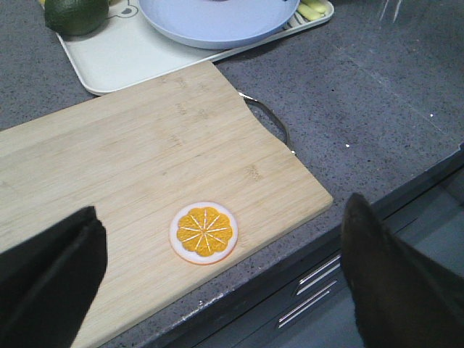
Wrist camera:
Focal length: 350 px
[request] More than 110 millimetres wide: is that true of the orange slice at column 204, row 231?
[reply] No.
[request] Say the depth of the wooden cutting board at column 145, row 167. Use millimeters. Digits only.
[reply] 347
